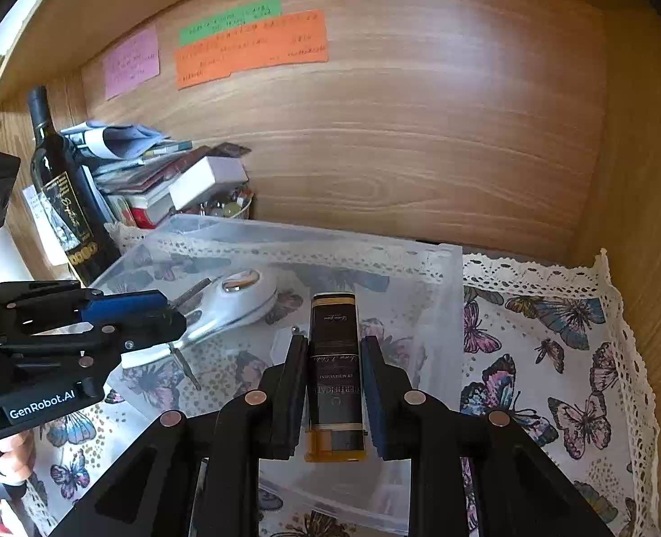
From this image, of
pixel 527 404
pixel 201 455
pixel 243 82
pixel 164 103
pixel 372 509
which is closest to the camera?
pixel 201 455

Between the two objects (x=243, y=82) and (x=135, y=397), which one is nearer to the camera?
(x=135, y=397)

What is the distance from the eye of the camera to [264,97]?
0.267m

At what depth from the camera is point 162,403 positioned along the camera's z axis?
0.526 ft

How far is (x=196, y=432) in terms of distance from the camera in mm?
66

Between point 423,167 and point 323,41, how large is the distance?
0.570ft

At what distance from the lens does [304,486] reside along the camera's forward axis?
0.398ft

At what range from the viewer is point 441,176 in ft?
0.899

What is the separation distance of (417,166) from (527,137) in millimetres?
131

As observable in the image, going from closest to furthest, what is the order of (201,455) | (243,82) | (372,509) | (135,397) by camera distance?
(201,455), (372,509), (135,397), (243,82)

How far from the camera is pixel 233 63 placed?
9.56 inches

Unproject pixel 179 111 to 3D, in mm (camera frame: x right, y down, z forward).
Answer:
(-205, -215, 294)

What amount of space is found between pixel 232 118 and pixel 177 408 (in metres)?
0.312

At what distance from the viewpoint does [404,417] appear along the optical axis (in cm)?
7.2

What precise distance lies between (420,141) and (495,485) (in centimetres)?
28.9

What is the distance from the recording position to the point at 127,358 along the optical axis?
17.2cm

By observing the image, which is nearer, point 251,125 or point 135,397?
point 135,397

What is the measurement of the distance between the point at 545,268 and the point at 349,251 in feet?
0.667

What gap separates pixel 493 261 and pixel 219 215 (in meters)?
0.289

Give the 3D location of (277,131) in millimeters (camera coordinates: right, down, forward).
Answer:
(-61, -159, 290)

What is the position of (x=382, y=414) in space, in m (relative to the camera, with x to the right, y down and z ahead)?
(0.015, 0.042, 0.072)

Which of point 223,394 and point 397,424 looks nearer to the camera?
point 397,424

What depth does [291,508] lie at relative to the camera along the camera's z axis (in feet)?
0.361
